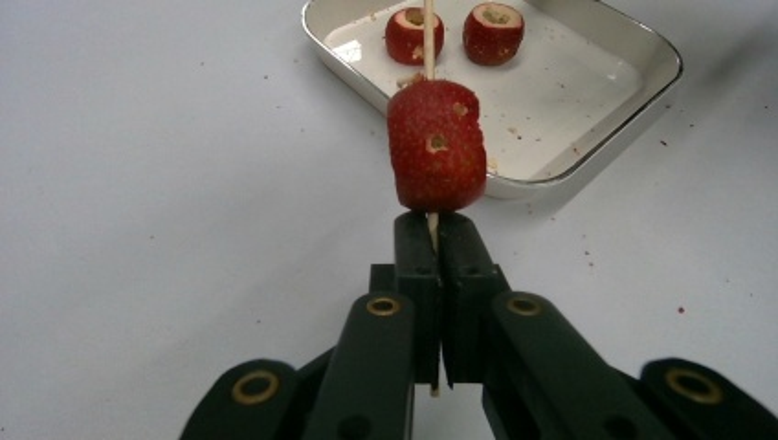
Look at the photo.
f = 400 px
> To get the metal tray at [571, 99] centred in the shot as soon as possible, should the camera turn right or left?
right
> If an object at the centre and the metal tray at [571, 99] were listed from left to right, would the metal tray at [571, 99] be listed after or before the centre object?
after
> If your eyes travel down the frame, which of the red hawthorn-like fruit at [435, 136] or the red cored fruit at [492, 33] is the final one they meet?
the red hawthorn-like fruit
